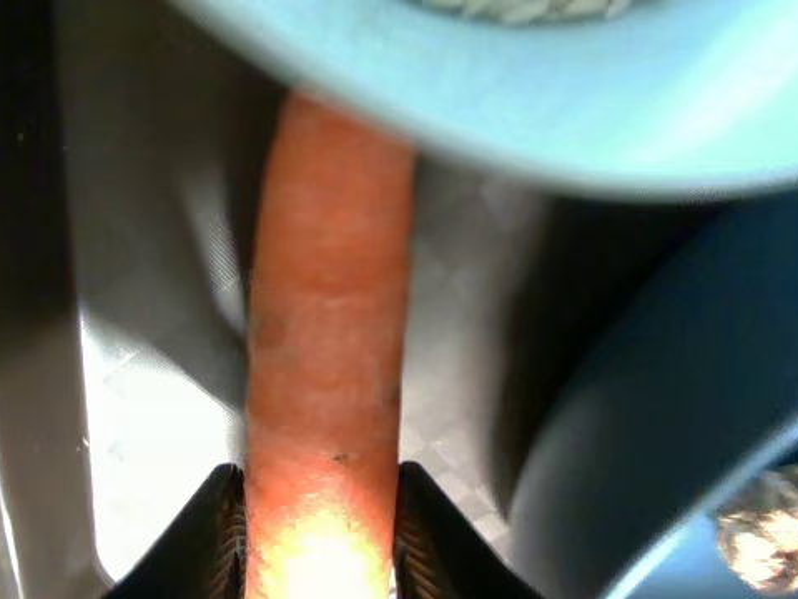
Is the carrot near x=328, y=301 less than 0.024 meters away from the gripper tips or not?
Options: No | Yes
No
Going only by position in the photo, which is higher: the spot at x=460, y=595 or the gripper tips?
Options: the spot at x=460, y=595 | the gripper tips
the gripper tips
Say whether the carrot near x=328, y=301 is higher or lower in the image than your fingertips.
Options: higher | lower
higher
